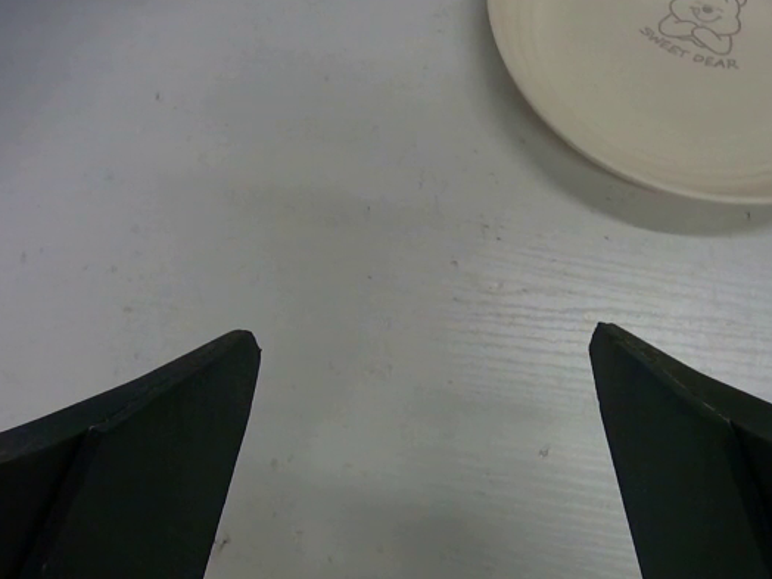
How far to go forward till I'm level with the round cream plate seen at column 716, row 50, in mm?

161 mm or so.

Give the distance from the end effector fingertips to the bear drawing. Answer in mm.

That's about 221 mm.

State the lateral offset of the round cream plate with respect to the gripper tips. Answer in mm.

Looks like 130 mm right.

